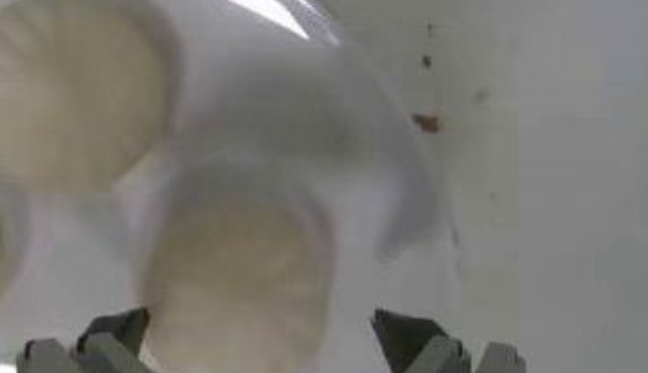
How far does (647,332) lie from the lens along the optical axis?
309mm

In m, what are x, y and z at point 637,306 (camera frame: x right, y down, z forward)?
(0.147, 0.057, 0.308)

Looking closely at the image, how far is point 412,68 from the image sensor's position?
280 mm

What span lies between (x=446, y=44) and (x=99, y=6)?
15.7 centimetres

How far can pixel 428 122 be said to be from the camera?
28.1 centimetres

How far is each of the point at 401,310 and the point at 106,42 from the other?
0.165 m

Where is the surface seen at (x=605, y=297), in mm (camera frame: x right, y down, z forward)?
(130, 52, 303)

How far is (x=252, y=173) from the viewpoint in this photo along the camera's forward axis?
0.836 ft

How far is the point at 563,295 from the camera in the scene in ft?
0.974

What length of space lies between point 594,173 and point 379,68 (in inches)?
4.69

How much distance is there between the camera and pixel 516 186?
29.3cm

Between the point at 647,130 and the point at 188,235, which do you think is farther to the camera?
the point at 647,130

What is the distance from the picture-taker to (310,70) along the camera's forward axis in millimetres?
257

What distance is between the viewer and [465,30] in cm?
28.9

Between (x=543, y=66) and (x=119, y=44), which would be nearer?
(x=119, y=44)

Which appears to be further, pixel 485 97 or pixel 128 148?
pixel 485 97

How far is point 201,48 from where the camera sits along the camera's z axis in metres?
0.245

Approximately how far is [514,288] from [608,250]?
53 millimetres

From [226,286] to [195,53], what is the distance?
0.329 feet

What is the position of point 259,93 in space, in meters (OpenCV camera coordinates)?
(-0.028, -0.040, 0.254)

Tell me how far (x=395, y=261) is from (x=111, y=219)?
0.396 feet
